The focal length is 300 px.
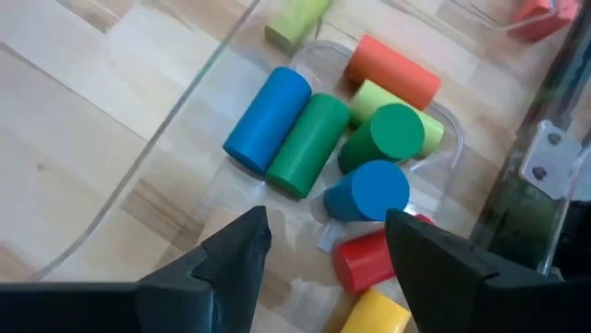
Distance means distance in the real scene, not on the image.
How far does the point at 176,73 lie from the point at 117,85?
0.039 m

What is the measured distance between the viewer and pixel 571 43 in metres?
0.248

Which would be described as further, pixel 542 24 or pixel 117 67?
pixel 542 24

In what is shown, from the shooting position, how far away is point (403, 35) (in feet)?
0.791

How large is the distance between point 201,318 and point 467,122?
0.798 feet

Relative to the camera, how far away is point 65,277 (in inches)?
6.94

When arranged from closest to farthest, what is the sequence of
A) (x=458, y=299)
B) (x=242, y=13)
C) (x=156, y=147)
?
(x=458, y=299) → (x=156, y=147) → (x=242, y=13)

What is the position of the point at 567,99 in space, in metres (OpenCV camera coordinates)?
(0.203, -0.052, 0.226)

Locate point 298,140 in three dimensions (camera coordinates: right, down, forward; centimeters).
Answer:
(-0.2, -1.6, 17.9)

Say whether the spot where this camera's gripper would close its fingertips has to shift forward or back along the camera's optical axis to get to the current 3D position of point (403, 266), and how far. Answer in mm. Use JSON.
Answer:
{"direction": "back", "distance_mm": 18}

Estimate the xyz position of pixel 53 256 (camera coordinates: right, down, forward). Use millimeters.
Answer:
(-149, 54, 177)

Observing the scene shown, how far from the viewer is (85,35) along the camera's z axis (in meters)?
0.205

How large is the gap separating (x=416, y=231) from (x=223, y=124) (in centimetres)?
15.8

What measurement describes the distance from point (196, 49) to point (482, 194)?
23.8 cm

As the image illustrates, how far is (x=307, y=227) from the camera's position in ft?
0.661

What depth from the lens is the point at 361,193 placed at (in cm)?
14.3

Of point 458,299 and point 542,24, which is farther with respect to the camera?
point 542,24

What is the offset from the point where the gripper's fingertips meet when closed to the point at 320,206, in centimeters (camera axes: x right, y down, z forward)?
(0.3, 0.9, 9.6)

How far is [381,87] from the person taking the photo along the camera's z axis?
8.04 inches

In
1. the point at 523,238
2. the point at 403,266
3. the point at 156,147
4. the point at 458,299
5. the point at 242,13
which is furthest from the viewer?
the point at 242,13

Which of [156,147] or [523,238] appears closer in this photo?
[523,238]

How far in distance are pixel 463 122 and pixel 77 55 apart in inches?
11.22

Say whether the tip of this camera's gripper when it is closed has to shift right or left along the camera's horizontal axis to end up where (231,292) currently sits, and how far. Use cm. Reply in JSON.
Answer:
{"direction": "left", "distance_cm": 2.7}

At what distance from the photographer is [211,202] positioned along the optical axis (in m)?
0.196

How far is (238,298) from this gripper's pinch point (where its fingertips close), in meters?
0.046

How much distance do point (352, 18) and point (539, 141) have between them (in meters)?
0.166

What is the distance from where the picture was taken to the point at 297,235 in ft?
0.654
